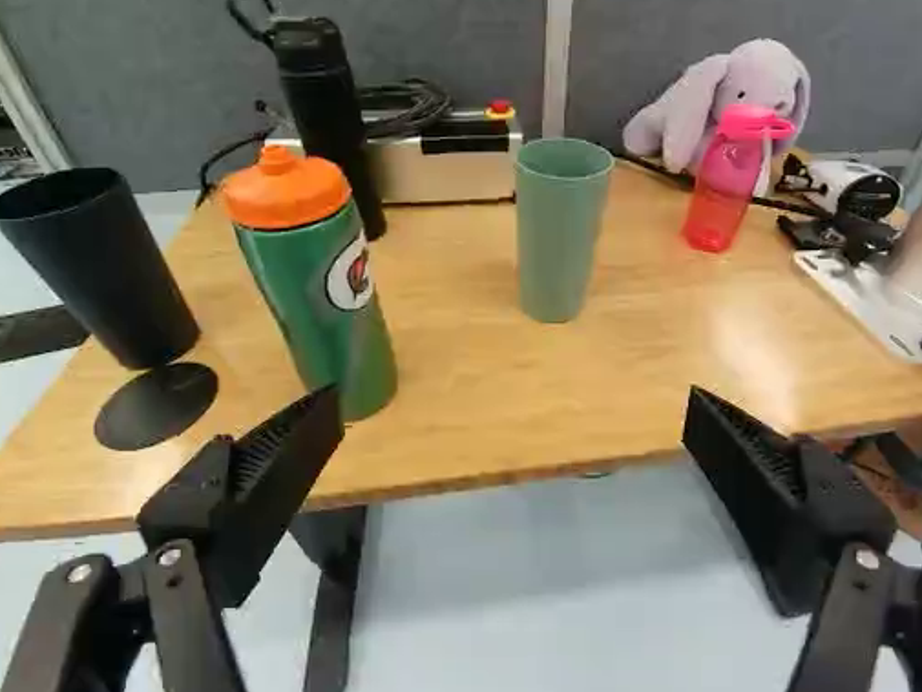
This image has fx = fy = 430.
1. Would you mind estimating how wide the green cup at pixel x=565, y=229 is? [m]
0.077 m.
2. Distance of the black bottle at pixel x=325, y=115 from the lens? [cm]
48.1 cm.
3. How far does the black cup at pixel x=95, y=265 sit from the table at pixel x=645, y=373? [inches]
18.6 in.
